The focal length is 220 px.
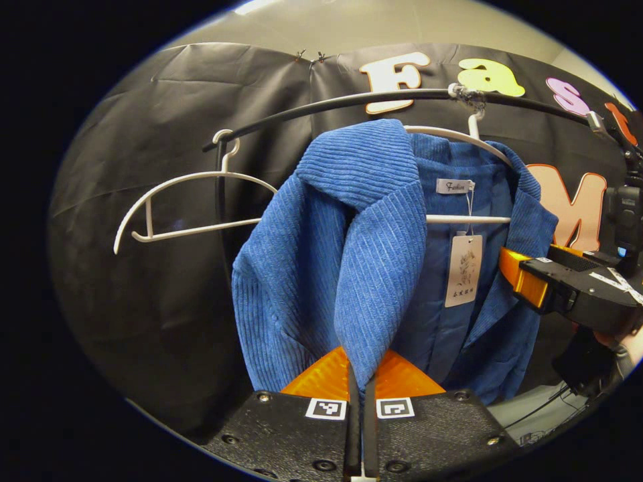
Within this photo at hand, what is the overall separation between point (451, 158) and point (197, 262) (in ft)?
1.782

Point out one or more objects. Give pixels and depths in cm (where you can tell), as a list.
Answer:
- jacket (337, 248)
- paper tag (464, 270)
- small sewn label (454, 187): 16.3 cm

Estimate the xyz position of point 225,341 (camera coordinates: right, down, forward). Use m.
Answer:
(-0.295, 0.321, 0.518)

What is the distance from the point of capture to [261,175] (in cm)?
63.6

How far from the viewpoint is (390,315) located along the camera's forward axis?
0.093 metres

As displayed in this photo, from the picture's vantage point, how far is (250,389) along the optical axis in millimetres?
564

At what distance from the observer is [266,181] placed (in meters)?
0.654

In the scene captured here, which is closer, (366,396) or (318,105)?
(366,396)

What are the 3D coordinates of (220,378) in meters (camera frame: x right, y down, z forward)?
(-0.345, 0.469, 0.478)

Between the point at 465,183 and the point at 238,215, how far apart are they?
557mm

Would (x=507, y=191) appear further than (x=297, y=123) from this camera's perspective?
No

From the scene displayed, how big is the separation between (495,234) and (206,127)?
2.232ft

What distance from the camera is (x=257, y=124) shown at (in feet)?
0.889

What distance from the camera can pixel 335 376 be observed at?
0.291 ft

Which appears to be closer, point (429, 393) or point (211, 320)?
point (429, 393)

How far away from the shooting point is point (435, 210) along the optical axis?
16.7cm

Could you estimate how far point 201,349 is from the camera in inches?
17.89

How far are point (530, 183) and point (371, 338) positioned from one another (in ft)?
0.776
